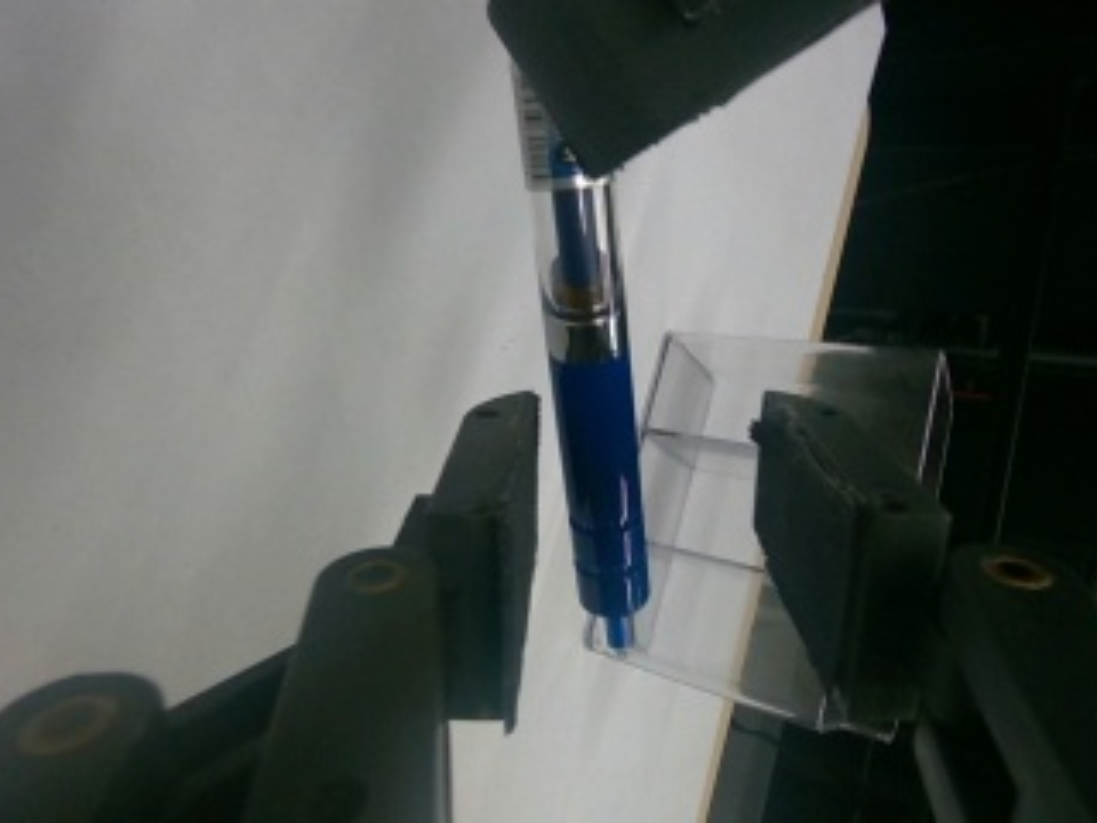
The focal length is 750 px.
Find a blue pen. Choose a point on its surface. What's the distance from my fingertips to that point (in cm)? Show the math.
Where the fingertips would meet: pixel (639, 467), depth ≈ 11.2 cm
Blue pen: pixel (584, 324), depth ≈ 9.6 cm
Forward = object depth - fingertip depth = 9.6 - 11.2 = -1.6 cm
Right of the fingertips ≈ -0.8 cm
Down from the fingertips ≈ -2.0 cm
Total distance = √(forward² + right² + down²) = √((-1.6)² + (-0.8)² + (-2.0)²) = 2.7 cm
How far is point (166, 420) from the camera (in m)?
0.131
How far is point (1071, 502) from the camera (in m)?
1.409
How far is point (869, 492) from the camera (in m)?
0.077
